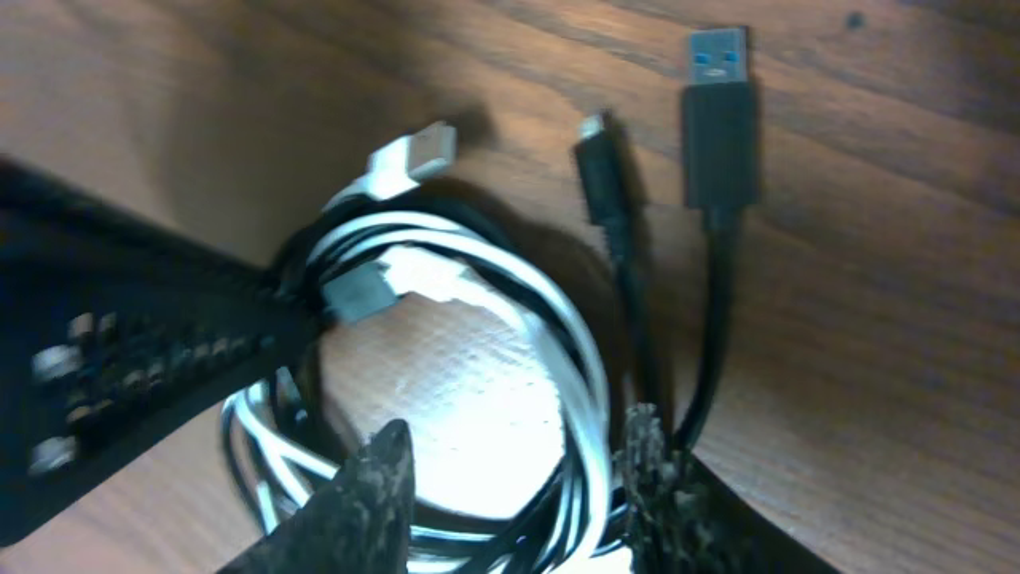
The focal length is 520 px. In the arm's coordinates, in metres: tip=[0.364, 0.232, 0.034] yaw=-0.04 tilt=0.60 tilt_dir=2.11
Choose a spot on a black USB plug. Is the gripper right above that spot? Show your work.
Black USB plug: at (721, 96)
Going straight down, the gripper lands at: (551, 437)
Offset right in the picture ≈ 0.040 m
Offset up in the picture ≈ 0.080 m
Picture right, in the arm's axes = (cos(yaw), sin(yaw)) = (cos(-0.04), sin(-0.04)) = (0.999, -0.040)
Picture up, in the arm's axes = (-sin(yaw), cos(yaw)) = (0.040, 0.999)
Move = offset right × picture right + offset up × picture up = 0.040 × (0.999, -0.040) + 0.080 × (0.040, 0.999) = (0.043, 0.078) m
New position = tip + move = (0.364, 0.232) + (0.043, 0.078) = (0.407, 0.310) m
Length of the move = √(0.043² + 0.078²) = 0.089 m
Lined up (within 0.02 m)? 0.089 ≥ 0.02, so no
